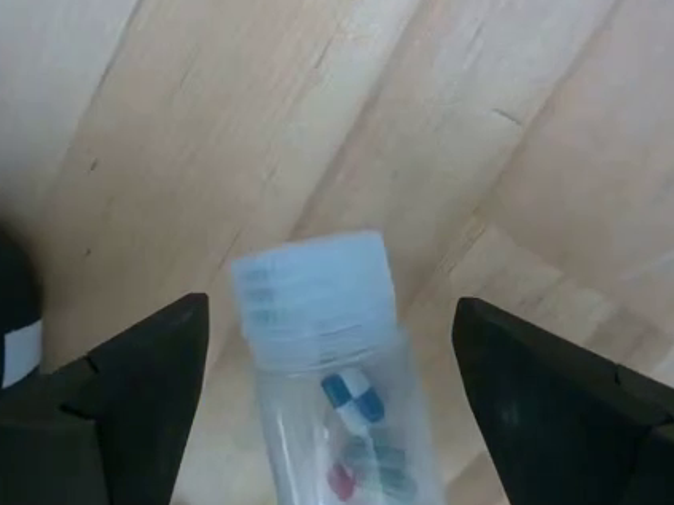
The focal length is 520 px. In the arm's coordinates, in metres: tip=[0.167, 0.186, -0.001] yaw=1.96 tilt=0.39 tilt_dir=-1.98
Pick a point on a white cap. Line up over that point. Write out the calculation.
White cap: pixel (316, 292)
Spot straight below the gripper: (337, 318)
Gap right in the picture: about -0.004 m
Gap up in the picture: about 0.006 m
Picture right, in the arm's axes = (cos(yaw), sin(yaw)) = (cos(1.96), sin(1.96)) = (-0.379, 0.925)
Picture up, in the arm's axes = (-sin(yaw), cos(yaw)) = (-0.925, -0.379)
Move = gap right * picture right + gap up * picture up = -0.004 * (-0.379, 0.925) + 0.006 * (-0.925, -0.379) = (-0.004, -0.006) m
Target = tip + move = (0.167, 0.186) + (-0.004, -0.006) = (0.163, 0.180) m
Distance to move = sqrt((-0.004)^2 + (-0.006)^2) = 0.007 m
Lined up before moving (within 0.02 m)? 0.007 < 0.02, so yes
